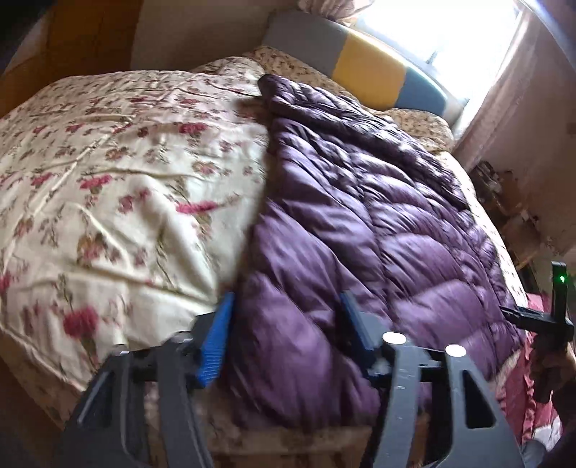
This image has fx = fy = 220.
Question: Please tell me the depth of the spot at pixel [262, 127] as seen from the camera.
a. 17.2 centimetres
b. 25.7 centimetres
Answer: b

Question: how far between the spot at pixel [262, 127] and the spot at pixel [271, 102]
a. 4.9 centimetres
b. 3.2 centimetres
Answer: a

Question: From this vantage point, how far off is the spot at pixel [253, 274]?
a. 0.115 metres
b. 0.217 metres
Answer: a

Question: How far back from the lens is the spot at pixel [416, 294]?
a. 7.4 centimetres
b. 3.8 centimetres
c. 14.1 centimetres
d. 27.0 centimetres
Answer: c

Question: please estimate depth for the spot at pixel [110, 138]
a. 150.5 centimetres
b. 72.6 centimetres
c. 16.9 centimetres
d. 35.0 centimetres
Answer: c

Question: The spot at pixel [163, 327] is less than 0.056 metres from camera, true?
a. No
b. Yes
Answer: a

